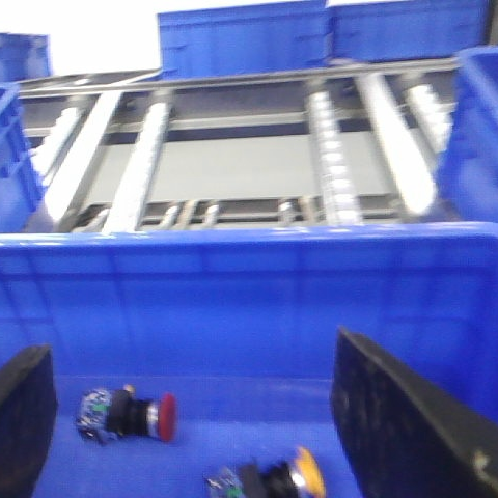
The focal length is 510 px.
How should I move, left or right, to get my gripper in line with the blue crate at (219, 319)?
right
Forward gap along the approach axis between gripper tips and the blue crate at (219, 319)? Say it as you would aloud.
twenty-seven centimetres
